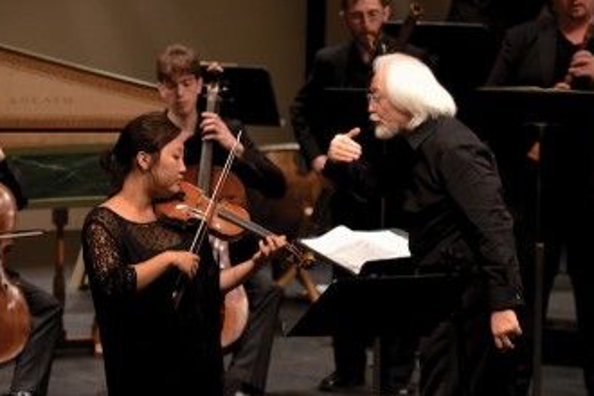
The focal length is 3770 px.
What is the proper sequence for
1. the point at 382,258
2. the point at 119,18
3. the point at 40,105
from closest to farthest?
the point at 382,258
the point at 40,105
the point at 119,18

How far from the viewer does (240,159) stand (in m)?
13.9

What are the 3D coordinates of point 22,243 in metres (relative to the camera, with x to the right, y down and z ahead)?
(-1.57, 0.26, 21.47)

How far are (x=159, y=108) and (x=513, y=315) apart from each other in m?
5.79

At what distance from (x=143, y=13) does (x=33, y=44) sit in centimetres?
69

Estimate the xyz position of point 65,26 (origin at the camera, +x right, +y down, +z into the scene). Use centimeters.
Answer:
(-130, -97, 2116)

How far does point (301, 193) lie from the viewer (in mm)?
17356

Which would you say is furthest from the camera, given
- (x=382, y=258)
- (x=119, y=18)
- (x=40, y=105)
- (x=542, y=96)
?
(x=119, y=18)

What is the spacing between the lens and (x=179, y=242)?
9.71 meters

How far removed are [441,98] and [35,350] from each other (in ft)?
11.9

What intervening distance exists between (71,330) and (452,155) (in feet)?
22.4

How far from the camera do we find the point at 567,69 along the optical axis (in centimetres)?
1446

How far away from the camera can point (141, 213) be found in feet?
31.9

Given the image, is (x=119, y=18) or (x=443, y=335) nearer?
(x=443, y=335)

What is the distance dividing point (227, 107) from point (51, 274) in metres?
5.54

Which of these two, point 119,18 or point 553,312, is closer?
point 553,312

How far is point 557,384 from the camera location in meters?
15.3

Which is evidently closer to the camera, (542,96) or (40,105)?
(542,96)

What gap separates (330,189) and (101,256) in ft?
26.2

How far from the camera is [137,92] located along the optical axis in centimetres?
1598

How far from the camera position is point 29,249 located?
21.1 meters

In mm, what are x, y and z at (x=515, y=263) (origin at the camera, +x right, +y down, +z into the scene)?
(604, 182, 10449)

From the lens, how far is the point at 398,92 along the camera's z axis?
34.6 feet
